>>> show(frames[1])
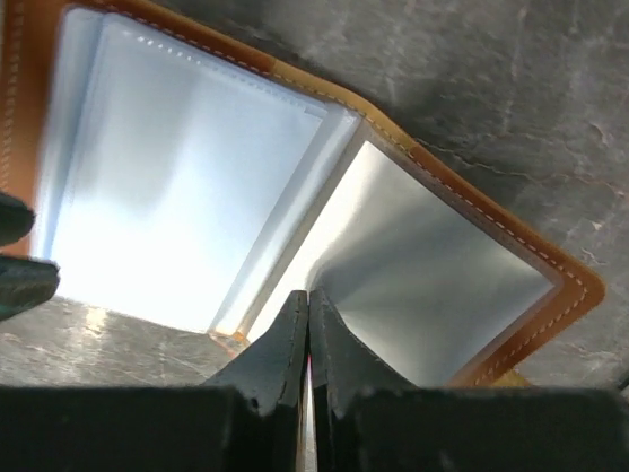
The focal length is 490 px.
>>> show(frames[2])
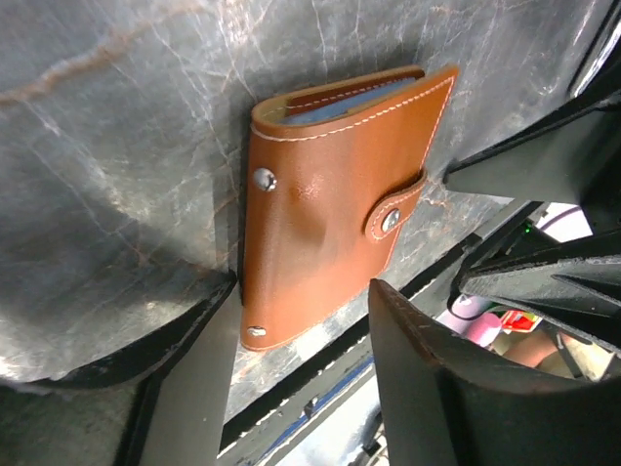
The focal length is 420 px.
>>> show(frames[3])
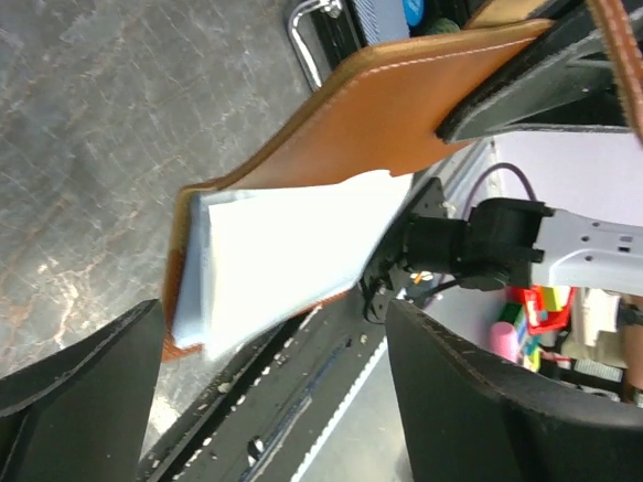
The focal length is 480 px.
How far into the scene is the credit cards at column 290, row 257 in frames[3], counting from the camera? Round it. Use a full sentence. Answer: The camera sees the credit cards at column 290, row 257 in frames[3] at a depth of 0.16 m.
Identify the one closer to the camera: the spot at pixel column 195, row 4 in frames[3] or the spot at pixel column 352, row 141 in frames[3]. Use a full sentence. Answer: Of the spot at pixel column 195, row 4 in frames[3] and the spot at pixel column 352, row 141 in frames[3], the lower depth value goes to the spot at pixel column 352, row 141 in frames[3].
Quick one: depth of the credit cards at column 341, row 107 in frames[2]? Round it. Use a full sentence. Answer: The credit cards at column 341, row 107 in frames[2] is at a depth of 0.12 m.
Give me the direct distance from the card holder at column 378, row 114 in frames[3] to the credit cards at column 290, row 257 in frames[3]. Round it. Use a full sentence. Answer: The card holder at column 378, row 114 in frames[3] and the credit cards at column 290, row 257 in frames[3] sit about 0.06 m from each other.
